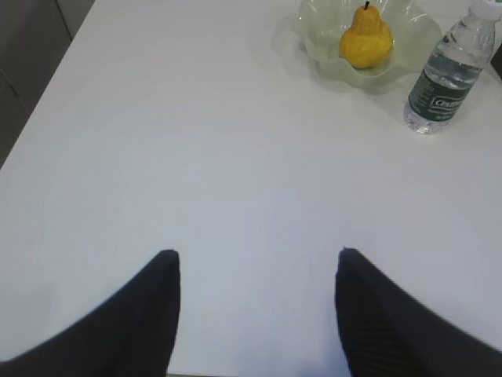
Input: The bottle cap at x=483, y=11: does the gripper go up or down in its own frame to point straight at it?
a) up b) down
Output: a) up
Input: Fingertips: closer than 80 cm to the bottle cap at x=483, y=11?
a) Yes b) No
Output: a) Yes
